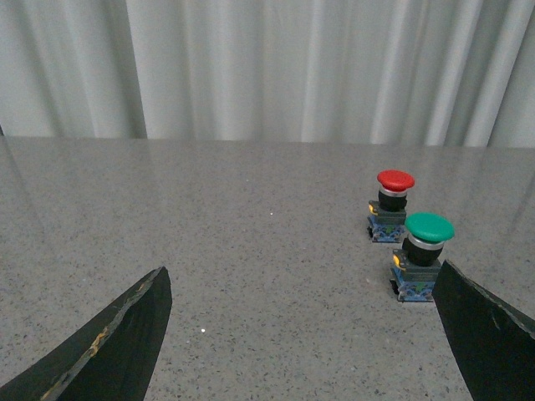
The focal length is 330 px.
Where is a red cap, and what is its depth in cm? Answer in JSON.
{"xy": [394, 180], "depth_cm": 34.5}
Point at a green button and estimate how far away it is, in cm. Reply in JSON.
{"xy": [430, 227], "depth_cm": 26.6}
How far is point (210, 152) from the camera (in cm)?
63.1
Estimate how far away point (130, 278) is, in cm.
32.1
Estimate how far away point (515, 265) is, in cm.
34.3
